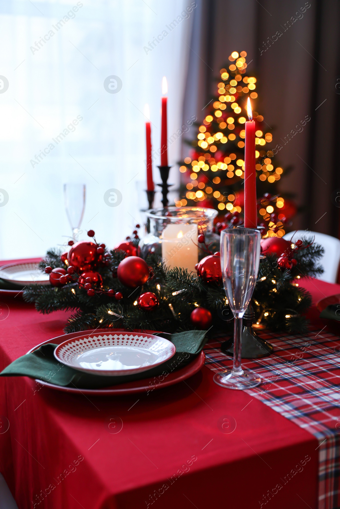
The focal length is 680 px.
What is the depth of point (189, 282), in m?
1.28
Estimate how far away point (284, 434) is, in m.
0.93
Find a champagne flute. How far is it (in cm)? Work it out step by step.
Position in the image: (239, 295)
Edges: (236, 388), (241, 228)
Apparent size = √((241 - 236)² + (388 - 228)²) = 160 px
Physical size ≈ 24.0 cm
Distance = focal length × physical size / apparent size = 680 × 24.0 / 160 = 102.0 cm
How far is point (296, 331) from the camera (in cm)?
129.4
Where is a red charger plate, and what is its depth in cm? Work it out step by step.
Position in the image: (128, 385)
Edges: (28, 351), (195, 373)
Apparent size = √((195 - 28)² + (373 - 351)²) = 168 px
Physical size ≈ 25.1 cm
Distance = focal length × physical size / apparent size = 680 × 25.1 / 168 = 101.6 cm
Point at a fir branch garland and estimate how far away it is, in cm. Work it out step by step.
Position in the image: (180, 295)
Edges: (25, 299), (307, 293)
Apparent size = √((307 - 25)² + (299 - 293)²) = 282 px
Physical size ≈ 53.9 cm
Distance = focal length × physical size / apparent size = 680 × 53.9 / 282 = 130.0 cm
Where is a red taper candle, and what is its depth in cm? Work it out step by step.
Position in the image: (250, 174)
Edges: (248, 97), (250, 227)
Apparent size = √((250 - 248)² + (227 - 97)²) = 130 px
Physical size ≈ 21.3 cm
Distance = focal length × physical size / apparent size = 680 × 21.3 / 130 = 111.4 cm
